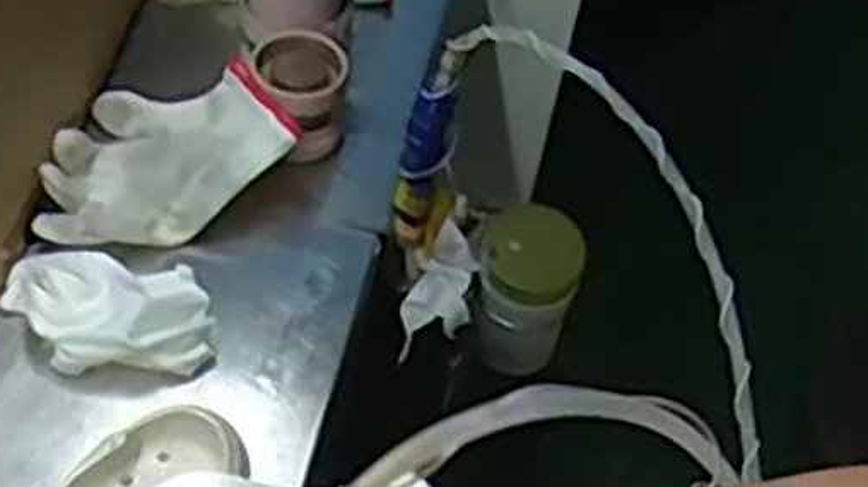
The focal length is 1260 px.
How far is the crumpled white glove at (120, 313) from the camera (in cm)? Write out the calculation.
Edges: (0, 308), (211, 310)
True span: about 13.1 cm
Span in the image = sqrt((211 - 0)^2 + (310 - 308)^2) = 211 px
Distance from the camera = focal length * true span / span in the image = 1260 * 13.1 / 211 = 78.2 cm
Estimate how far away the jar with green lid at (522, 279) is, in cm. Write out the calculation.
Edges: (529, 203), (525, 377)
True span: about 13.4 cm
Span in the image = sqrt((529 - 525)^2 + (377 - 203)^2) = 174 px
Distance from the camera = focal length * true span / span in the image = 1260 * 13.4 / 174 = 97.0 cm
